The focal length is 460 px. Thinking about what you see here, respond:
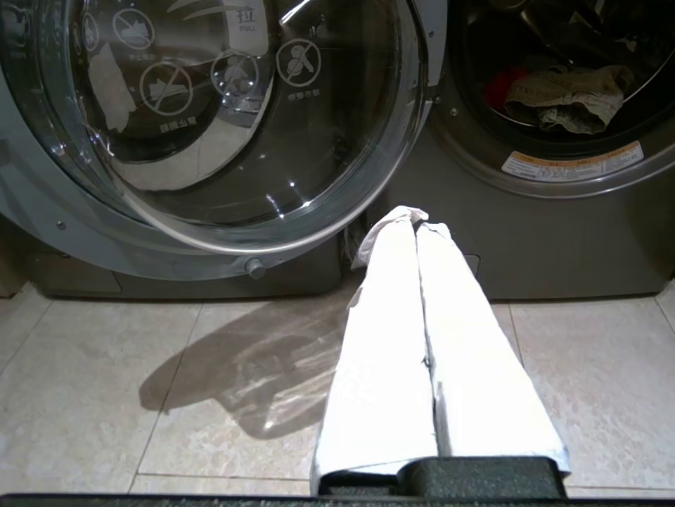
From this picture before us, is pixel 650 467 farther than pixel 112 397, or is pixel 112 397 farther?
pixel 112 397

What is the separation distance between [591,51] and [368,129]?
2.525ft

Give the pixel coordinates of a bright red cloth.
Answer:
[503, 82]

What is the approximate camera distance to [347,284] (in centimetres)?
104.1

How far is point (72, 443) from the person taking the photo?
0.808 m

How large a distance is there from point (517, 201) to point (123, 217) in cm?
62.4

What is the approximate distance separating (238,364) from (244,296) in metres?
0.164

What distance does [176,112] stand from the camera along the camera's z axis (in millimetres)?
500

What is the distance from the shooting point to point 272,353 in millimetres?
925

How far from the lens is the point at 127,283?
1.004 m

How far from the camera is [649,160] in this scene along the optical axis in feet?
2.480

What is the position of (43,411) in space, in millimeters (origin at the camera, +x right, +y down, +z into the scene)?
(-528, 285, 857)

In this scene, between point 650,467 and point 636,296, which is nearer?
point 650,467

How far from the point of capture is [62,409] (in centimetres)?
85.7

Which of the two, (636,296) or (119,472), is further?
(636,296)

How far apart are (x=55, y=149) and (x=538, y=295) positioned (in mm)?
881

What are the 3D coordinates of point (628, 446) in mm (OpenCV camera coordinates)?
(497, 329, 738)

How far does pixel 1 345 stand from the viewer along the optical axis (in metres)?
0.976
